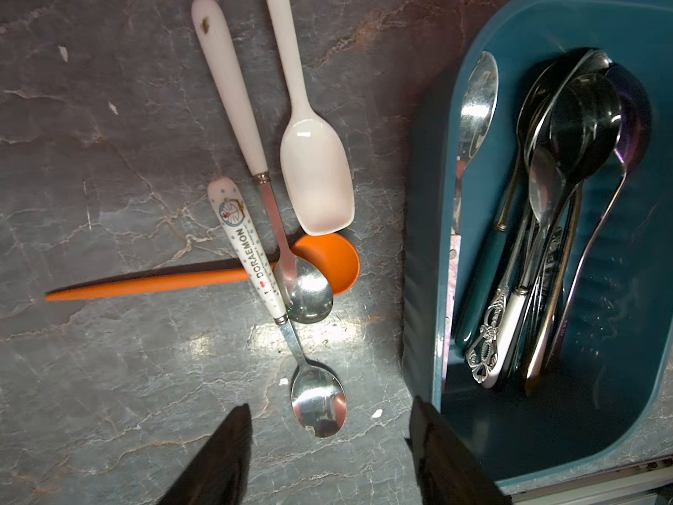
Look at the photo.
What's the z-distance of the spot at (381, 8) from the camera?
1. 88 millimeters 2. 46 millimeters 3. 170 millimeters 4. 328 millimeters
3

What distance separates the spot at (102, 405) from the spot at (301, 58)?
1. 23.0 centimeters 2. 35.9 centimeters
1

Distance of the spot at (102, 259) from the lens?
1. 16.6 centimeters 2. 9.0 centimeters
1

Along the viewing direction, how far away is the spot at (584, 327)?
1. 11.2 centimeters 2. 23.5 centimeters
2

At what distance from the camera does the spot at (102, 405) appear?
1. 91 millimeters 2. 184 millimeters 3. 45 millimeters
2

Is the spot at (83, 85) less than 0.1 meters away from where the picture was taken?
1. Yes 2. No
2

